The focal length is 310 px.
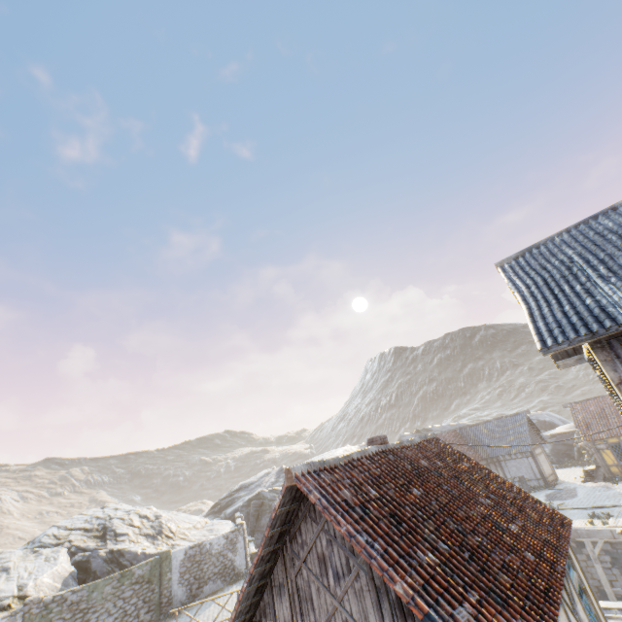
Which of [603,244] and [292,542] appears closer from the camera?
[292,542]

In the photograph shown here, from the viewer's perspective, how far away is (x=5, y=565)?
57.2ft

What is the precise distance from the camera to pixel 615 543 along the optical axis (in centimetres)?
1526

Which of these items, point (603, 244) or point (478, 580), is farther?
point (603, 244)

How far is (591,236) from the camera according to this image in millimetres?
7578

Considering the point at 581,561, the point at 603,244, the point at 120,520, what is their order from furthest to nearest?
the point at 120,520 > the point at 581,561 > the point at 603,244

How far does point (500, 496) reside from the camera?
8781 millimetres

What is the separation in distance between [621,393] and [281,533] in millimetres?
7134

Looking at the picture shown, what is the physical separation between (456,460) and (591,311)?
6460mm

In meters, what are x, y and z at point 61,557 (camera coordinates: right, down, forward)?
(-15.43, 15.25, 19.25)

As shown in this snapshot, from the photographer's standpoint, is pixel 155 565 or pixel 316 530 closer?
pixel 316 530

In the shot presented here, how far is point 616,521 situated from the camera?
1619cm

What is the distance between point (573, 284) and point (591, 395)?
3194 inches

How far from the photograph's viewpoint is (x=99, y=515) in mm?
27844

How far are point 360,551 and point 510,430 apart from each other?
1232 inches

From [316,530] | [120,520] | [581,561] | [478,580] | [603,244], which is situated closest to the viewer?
[478,580]

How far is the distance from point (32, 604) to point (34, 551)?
6.36 metres

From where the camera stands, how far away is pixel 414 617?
4.89 m

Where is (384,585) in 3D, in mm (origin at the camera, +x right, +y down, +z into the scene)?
(1238, 4631, 5246)

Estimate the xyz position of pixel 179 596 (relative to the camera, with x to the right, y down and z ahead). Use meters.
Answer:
(-8.10, 17.54, 19.12)

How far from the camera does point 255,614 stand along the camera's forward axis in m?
6.95

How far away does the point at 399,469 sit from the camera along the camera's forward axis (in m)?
8.00

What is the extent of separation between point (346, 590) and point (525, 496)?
6.98m
